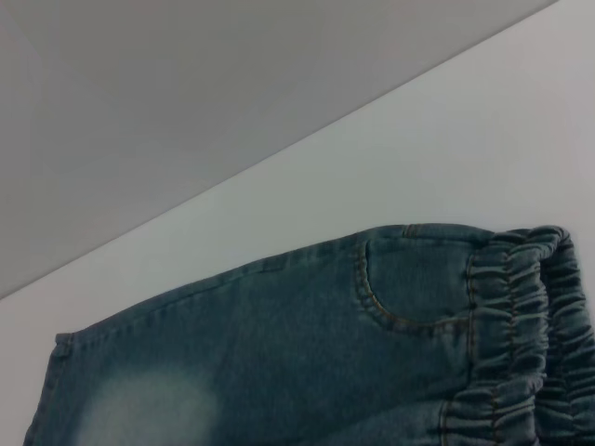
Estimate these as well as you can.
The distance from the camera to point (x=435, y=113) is forty-three centimetres.
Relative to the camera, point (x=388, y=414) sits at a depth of twenty-nine centimetres.
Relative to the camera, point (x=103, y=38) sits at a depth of forty centimetres.
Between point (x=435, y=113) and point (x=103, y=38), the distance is twenty-five centimetres.
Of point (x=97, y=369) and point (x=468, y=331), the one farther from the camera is point (x=97, y=369).
